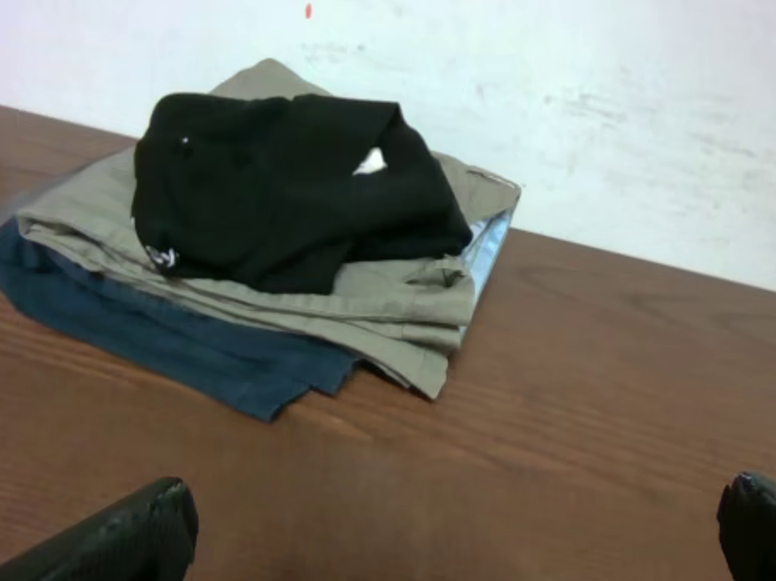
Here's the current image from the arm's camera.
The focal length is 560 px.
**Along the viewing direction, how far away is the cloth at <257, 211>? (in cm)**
33.0 centimetres.

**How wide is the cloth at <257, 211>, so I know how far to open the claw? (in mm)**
Best guess: 200 millimetres.

